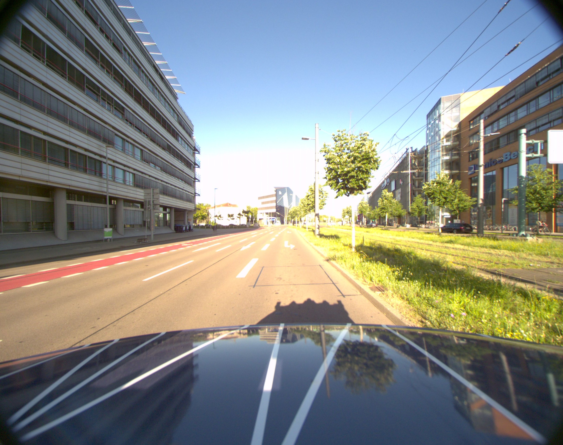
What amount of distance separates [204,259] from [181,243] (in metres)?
11.1

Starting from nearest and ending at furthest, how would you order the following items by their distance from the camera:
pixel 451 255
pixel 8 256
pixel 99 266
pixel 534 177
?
1. pixel 99 266
2. pixel 451 255
3. pixel 8 256
4. pixel 534 177

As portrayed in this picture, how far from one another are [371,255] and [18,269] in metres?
15.5

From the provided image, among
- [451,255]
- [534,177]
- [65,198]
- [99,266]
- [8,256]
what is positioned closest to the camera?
[99,266]

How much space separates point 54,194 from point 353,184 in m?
20.6

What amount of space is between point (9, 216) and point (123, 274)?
12429 millimetres

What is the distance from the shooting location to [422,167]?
57.2 metres

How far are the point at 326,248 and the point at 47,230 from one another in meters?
20.0

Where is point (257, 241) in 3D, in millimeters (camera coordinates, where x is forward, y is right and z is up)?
(17716, -2246, -1529)

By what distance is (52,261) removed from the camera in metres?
10.6

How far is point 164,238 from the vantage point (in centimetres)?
2260

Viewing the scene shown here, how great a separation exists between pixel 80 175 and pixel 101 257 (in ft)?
29.2

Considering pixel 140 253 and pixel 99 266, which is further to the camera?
pixel 140 253

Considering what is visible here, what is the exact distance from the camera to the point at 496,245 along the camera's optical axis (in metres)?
13.1

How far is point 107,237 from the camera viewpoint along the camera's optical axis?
1777 cm

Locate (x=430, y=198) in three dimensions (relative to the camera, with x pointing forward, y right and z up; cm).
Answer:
(2047, 1535, 268)

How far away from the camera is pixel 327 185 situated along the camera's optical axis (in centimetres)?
941

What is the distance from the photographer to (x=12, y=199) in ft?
40.3

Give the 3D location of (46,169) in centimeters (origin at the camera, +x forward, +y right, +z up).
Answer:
(1317, -1574, 366)

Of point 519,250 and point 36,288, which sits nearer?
point 36,288

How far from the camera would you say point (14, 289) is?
228 inches

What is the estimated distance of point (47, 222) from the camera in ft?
46.5

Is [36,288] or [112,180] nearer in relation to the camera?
[36,288]
